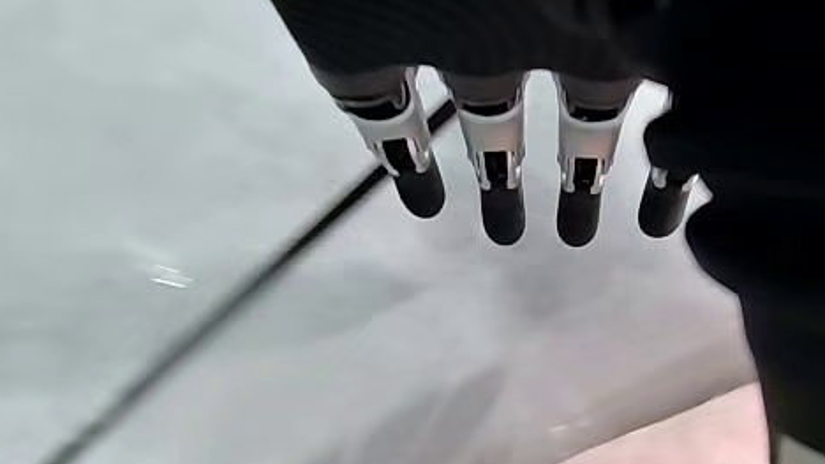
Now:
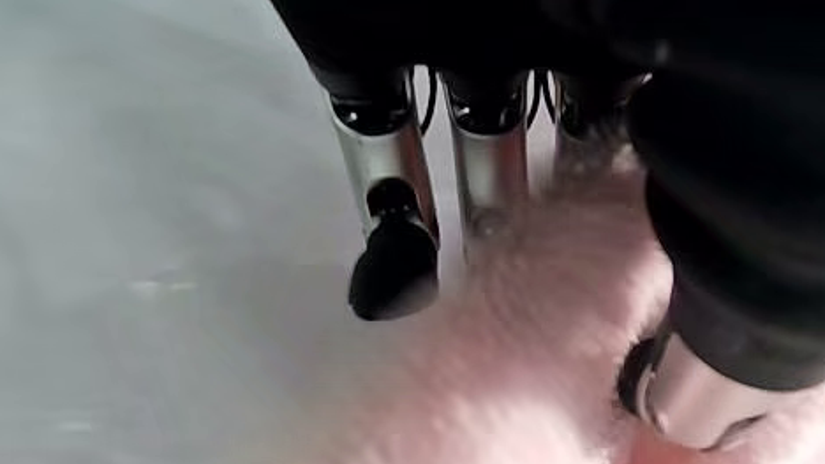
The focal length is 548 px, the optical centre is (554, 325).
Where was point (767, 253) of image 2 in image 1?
on the gripper
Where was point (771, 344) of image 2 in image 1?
on the gripper
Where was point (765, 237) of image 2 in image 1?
on the gripper
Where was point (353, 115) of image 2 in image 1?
on the gripper
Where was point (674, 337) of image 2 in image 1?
on the gripper
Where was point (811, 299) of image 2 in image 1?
on the gripper
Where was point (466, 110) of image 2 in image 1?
on the gripper
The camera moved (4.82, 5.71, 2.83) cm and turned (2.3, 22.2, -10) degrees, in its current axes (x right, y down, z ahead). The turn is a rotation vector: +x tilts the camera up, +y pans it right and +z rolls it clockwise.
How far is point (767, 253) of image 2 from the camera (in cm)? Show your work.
Match in image 1: it moves with the camera, so can't triangulate
Depth ≈ 6.7 cm
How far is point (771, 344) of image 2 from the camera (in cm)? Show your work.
Match in image 1: it moves with the camera, so can't triangulate
Depth ≈ 8.3 cm
